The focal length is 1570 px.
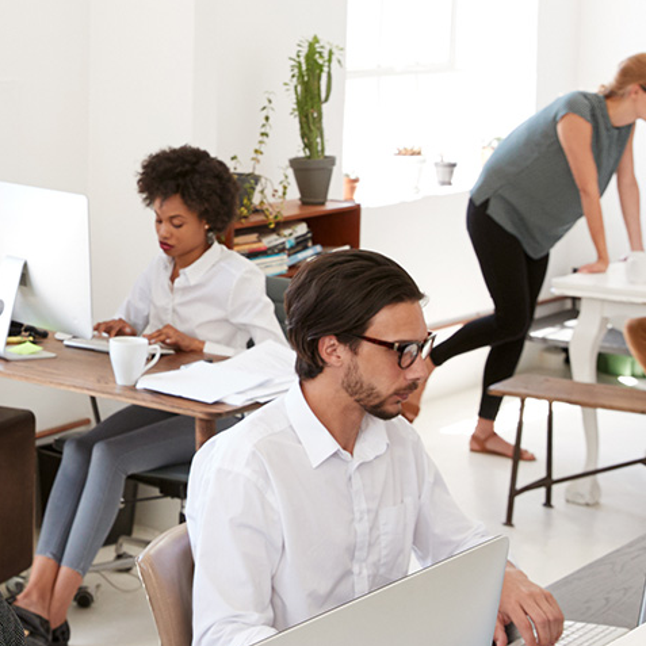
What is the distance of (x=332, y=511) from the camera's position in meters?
2.50

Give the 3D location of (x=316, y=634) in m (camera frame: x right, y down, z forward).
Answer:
(-0.01, 0.27, 1.40)

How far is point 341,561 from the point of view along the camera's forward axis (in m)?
2.52

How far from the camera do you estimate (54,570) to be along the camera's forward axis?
170 inches

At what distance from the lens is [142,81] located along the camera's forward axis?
522cm

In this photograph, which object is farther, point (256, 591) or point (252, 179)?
point (252, 179)

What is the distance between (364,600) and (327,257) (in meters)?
1.11

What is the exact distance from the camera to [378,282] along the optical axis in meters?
2.45

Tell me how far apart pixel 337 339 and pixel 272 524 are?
0.99 feet

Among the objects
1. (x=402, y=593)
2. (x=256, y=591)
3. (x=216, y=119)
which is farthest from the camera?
(x=216, y=119)

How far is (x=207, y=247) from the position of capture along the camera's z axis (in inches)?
177

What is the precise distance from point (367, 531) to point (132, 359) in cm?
159

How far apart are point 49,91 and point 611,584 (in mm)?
3027

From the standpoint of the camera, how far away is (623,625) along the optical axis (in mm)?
2583

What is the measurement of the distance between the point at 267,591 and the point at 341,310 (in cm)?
44

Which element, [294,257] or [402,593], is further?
[294,257]

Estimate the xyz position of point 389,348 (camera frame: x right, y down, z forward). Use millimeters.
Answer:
(101, 39, 2449)

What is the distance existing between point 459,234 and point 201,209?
287 centimetres

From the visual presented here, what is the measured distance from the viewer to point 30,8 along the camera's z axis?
504 centimetres

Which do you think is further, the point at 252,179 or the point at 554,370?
the point at 554,370

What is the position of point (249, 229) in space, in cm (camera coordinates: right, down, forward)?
(-26, -33, 549)

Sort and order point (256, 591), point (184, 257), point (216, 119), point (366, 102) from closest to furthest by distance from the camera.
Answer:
1. point (256, 591)
2. point (184, 257)
3. point (216, 119)
4. point (366, 102)

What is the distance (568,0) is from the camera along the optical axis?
24.9 feet
